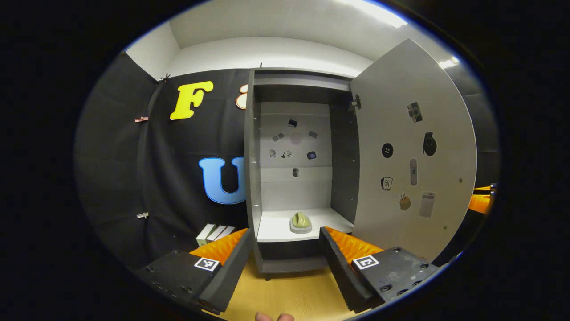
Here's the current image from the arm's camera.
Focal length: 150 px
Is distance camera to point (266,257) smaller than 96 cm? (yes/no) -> Yes
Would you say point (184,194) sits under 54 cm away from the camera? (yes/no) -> No
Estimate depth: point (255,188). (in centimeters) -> 49.3
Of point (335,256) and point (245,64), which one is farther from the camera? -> point (245,64)
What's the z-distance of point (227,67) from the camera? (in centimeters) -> 78.8
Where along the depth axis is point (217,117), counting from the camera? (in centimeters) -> 77.5
